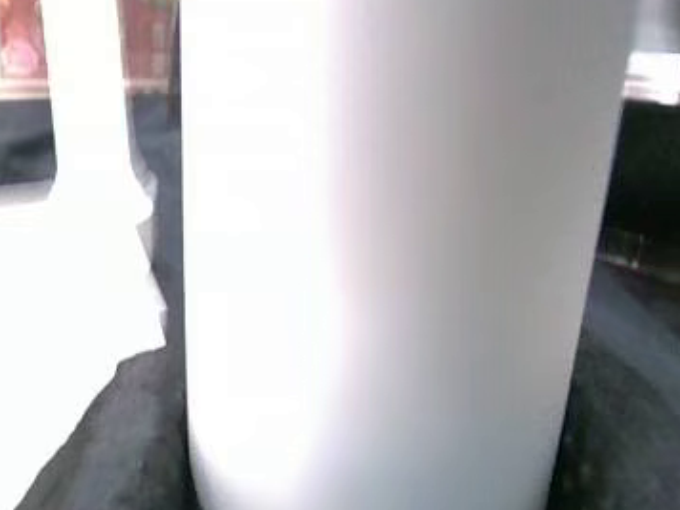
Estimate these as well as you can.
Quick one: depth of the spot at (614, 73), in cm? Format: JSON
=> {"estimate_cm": 6}
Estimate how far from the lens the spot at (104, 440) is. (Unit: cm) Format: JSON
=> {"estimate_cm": 7}
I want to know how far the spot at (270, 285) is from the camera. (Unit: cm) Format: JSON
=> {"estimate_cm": 6}
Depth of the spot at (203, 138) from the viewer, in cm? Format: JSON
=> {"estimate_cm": 7}
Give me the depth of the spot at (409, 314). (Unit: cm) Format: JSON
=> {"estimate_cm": 6}
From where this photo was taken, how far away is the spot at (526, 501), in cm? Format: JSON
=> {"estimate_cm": 7}
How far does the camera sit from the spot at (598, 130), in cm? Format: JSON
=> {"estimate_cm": 6}
